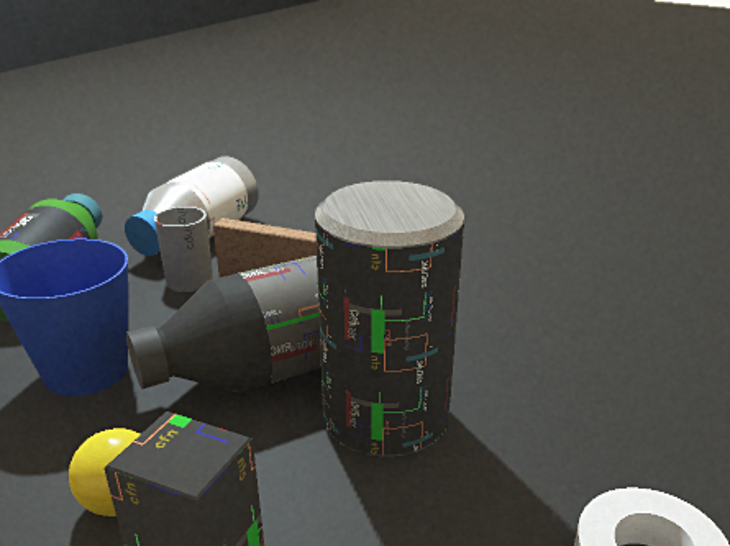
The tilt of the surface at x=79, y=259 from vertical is 9°.
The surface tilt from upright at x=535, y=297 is 90°.
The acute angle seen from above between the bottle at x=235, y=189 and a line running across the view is 64°.
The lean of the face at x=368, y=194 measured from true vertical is 90°.
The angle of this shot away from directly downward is 62°.
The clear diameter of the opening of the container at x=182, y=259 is 3.0 cm.
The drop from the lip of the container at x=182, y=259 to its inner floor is 4.4 cm.
